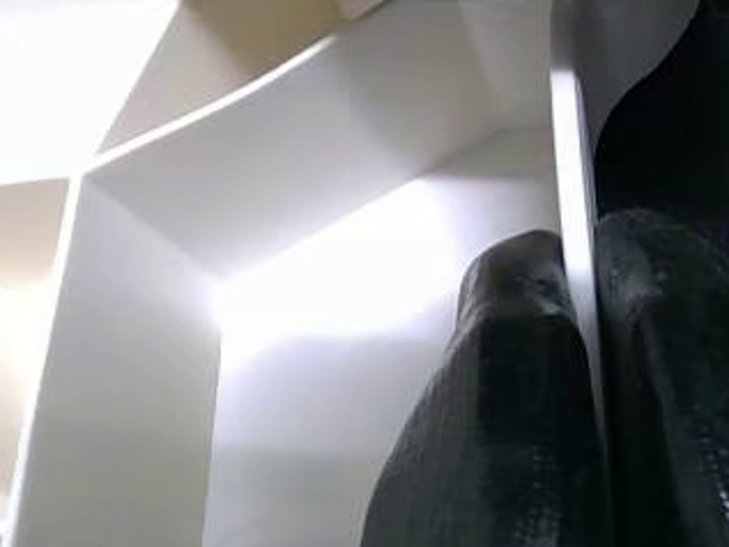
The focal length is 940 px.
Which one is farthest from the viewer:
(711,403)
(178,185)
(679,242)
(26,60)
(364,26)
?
(26,60)

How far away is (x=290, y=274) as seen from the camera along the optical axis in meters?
0.160

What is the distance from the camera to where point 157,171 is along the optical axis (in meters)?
0.137

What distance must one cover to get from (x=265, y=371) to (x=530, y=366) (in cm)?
9.3

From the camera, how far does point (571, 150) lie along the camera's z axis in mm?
102

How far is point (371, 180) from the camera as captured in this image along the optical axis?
0.153 meters

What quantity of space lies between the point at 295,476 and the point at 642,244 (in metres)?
0.080

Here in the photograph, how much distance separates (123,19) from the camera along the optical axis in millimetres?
182

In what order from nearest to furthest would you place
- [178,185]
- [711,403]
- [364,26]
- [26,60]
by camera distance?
[711,403] < [364,26] < [178,185] < [26,60]

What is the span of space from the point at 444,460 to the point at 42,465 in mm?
71

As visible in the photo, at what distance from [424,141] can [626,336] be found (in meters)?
0.075

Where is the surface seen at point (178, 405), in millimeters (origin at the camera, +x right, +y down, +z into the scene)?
(-27, 19, 147)

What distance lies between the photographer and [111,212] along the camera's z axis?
0.139 meters

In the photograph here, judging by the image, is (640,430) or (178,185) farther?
(178,185)

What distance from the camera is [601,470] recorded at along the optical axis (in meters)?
0.062

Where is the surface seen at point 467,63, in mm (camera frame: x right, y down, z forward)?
(14, -29, 126)

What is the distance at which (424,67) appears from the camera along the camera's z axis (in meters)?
0.125

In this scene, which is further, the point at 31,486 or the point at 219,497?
the point at 219,497

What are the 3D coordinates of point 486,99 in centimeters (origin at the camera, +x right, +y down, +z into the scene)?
(1.8, -2.6, 13.6)

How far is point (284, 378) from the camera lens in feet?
0.506

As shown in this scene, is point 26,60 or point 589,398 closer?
point 589,398

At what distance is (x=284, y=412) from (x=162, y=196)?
3.8 centimetres
